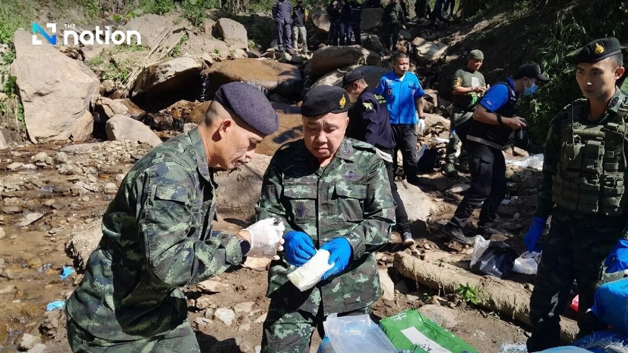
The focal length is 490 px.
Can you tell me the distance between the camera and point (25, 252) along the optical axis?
16.5 ft

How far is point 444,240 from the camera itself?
5.11 metres

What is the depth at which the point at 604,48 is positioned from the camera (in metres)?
2.60

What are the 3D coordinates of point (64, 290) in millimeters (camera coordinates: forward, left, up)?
(4285, 2184, -997)

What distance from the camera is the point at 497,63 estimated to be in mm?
11273

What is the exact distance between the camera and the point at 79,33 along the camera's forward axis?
15.8 m

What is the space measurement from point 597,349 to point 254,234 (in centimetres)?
151

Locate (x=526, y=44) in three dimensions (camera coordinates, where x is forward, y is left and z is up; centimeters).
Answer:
(1086, -471, 293)

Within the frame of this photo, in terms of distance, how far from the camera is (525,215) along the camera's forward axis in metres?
5.84

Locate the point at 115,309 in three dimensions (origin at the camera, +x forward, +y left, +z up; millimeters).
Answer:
(1847, 746, -503)

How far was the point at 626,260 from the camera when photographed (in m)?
2.49

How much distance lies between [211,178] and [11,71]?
1010 cm

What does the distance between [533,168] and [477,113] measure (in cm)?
310

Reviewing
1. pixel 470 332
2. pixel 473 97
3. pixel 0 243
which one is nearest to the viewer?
pixel 470 332

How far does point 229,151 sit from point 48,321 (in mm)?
2704

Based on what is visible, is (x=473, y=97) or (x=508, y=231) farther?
(x=473, y=97)

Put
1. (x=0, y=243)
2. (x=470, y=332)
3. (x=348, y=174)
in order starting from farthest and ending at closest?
(x=0, y=243) > (x=470, y=332) > (x=348, y=174)

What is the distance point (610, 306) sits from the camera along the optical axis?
2084 millimetres

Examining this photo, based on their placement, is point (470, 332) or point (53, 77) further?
point (53, 77)

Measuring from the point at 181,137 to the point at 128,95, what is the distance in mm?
11639

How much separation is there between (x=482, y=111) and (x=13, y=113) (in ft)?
30.2

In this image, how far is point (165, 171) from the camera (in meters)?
1.71

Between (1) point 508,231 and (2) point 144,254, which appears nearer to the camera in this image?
(2) point 144,254
